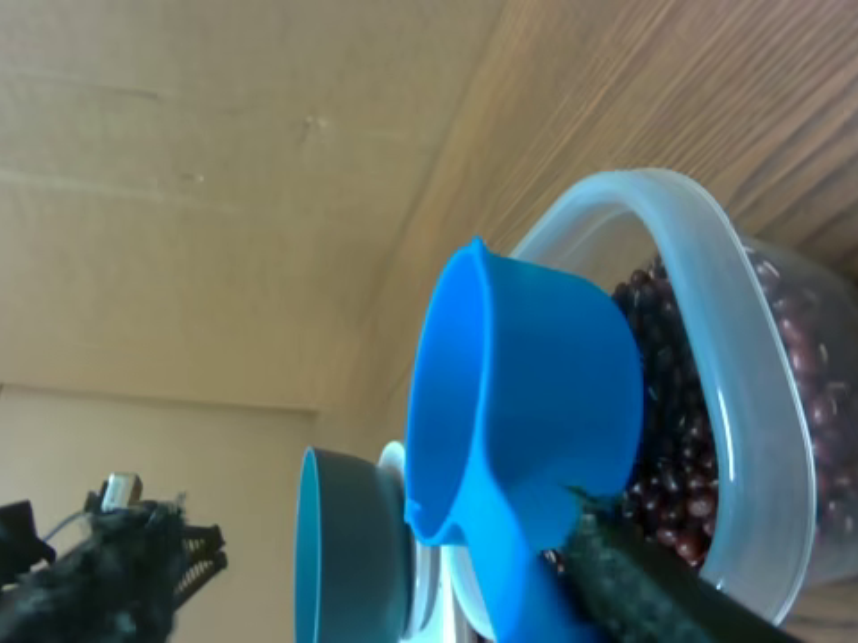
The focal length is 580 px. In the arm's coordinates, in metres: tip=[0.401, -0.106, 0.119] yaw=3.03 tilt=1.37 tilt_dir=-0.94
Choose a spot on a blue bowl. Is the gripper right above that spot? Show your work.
Blue bowl: at (353, 534)
Where the gripper would land: (833, 536)
Error right in the picture: about -0.286 m
Error up in the picture: about 0.006 m
Picture right, in the arm's axes = (cos(yaw), sin(yaw)) = (cos(3.03), sin(3.03)) = (-0.994, 0.111)
Picture up, in the arm's axes = (-sin(yaw), cos(yaw)) = (-0.111, -0.994)
Move = error right * picture right + error up * picture up = -0.286 * (-0.994, 0.111) + 0.006 * (-0.111, -0.994) = (0.284, -0.038) m
Goal = tip + move = (0.401, -0.106) + (0.284, -0.038) = (0.685, -0.144) m
Distance to move = sqrt(0.284^2 + (-0.038)^2) = 0.287 m
Lined up (within 0.02 m)? 0.287 >= 0.02, so no
